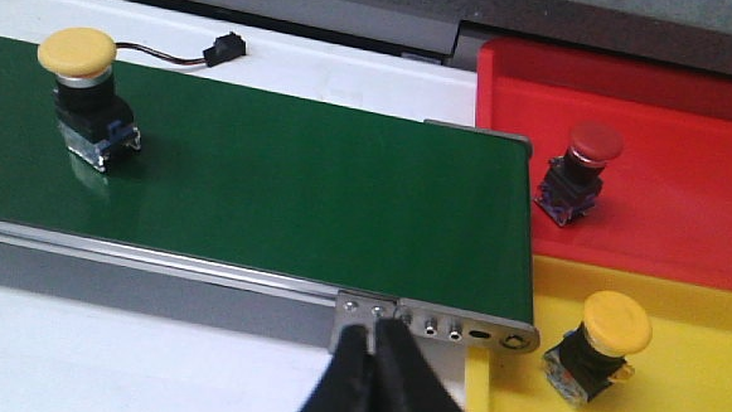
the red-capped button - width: 36 mm
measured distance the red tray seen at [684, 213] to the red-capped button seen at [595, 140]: 132 mm
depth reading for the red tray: 506 mm
